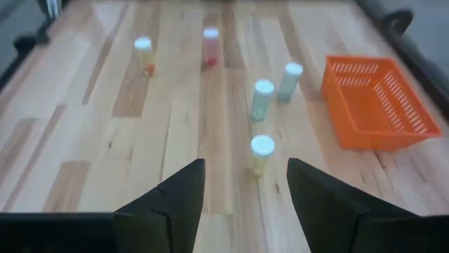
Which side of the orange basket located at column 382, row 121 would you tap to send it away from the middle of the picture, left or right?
left
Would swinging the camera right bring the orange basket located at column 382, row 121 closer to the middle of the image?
yes
